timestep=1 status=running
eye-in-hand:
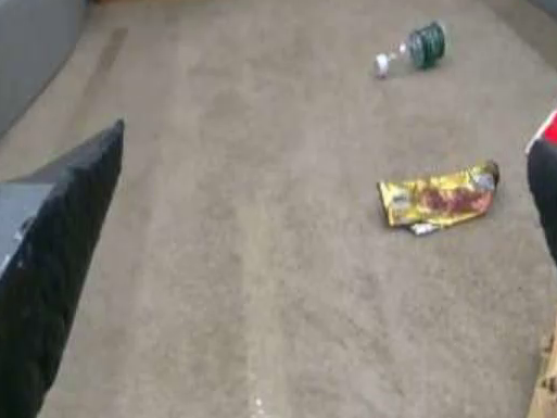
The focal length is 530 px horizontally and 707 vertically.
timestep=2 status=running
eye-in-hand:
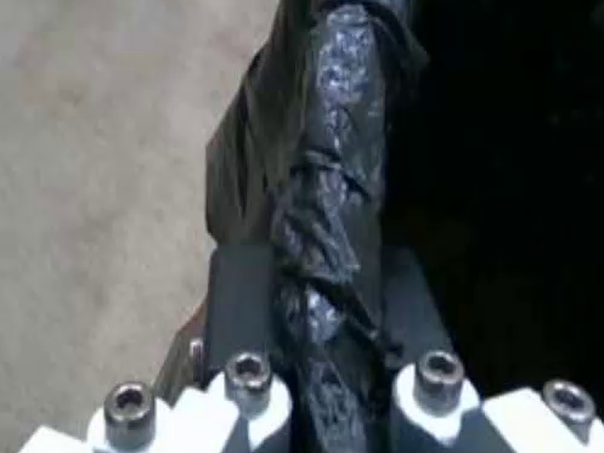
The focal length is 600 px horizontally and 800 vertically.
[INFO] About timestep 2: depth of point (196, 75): 32.8 in
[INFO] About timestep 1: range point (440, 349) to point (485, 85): 22.7 in
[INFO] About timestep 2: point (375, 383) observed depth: 3.8 in
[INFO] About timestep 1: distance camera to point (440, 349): 23.5 in
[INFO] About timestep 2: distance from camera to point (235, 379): 3.6 in
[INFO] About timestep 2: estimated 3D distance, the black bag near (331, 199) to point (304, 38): 1.2 in
